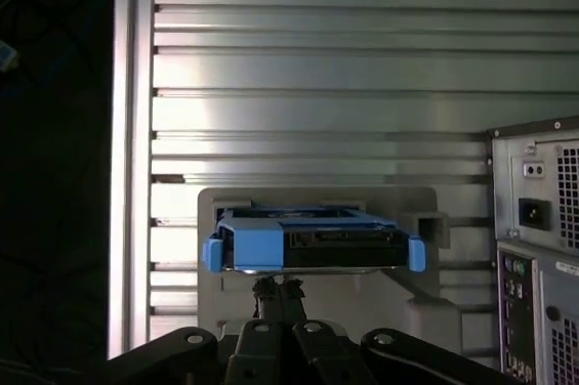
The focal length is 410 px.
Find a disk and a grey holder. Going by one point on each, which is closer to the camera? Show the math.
Disk: pixel (318, 247), depth ≈ 21.6 cm
Grey holder: pixel (318, 200), depth ≈ 36.6 cm
Comparison: 21.6 < 36.6
Closer to the camera: disk
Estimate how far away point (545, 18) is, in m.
0.385
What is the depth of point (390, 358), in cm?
10.2
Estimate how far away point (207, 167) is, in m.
0.372
